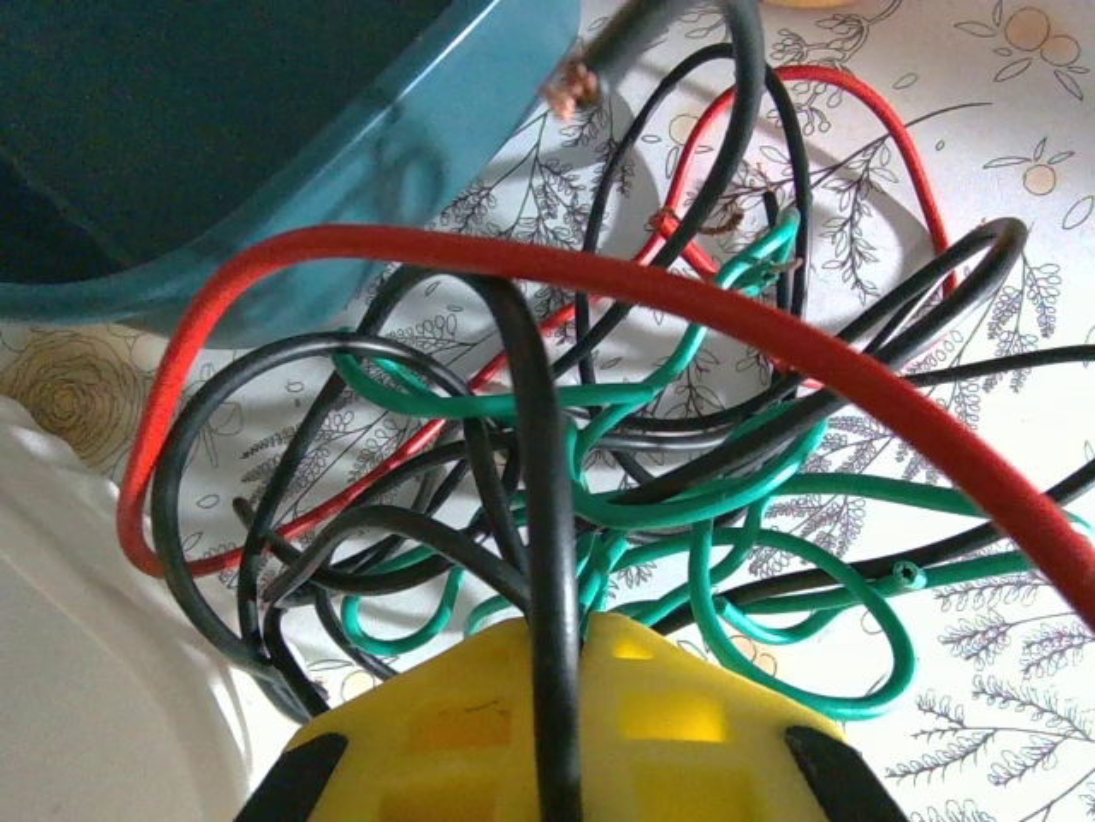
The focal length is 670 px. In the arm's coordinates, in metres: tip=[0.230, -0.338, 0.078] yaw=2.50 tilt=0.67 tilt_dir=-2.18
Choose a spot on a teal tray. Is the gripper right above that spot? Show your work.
Teal tray: at (259, 139)
Spot straight below the gripper: (572, 618)
Gap right in the image ≈ -0.080 m
Gap up in the image ≈ 0.122 m
Image right, in the arm's axes = (cos(yaw), sin(yaw)) = (cos(2.50), sin(2.50)) = (-0.801, 0.598)
Image up, in the arm's axes = (-sin(yaw), cos(yaw)) = (-0.598, -0.801)
Move = gap right · image right + gap up · image up = -0.080 · (-0.801, 0.598) + 0.122 · (-0.598, -0.801) = (-0.009, -0.146) m
New position = tip + move = (0.230, -0.338) + (-0.009, -0.146) = (0.221, -0.484) m
Distance to move = √((-0.009)² + (-0.146)²) = 0.146 m
Lined up (within 0.02 m)? 0.146 ≥ 0.02, so no
